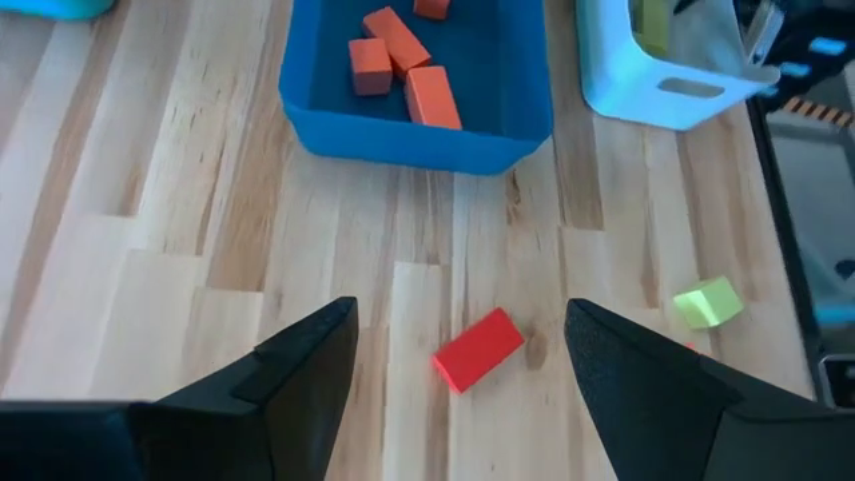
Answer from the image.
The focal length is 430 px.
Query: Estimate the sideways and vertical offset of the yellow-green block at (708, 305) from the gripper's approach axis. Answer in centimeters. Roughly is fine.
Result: It's 20 cm right and 10 cm down in the gripper's frame.
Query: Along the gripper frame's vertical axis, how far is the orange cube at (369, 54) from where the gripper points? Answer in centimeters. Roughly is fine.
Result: The up/down offset of the orange cube at (369, 54) from the tool axis, in the end effector's frame, is 8 cm up.
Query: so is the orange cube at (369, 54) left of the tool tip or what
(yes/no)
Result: Yes.
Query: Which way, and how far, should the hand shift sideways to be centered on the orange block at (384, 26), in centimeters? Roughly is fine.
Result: Probably 5 cm left.
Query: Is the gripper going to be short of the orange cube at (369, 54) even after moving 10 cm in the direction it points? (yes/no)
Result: Yes.
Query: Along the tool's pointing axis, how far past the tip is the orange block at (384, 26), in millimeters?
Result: Roughly 305 mm ahead of the tips.
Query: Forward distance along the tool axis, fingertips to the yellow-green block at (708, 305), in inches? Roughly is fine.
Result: That'd be 8 in.
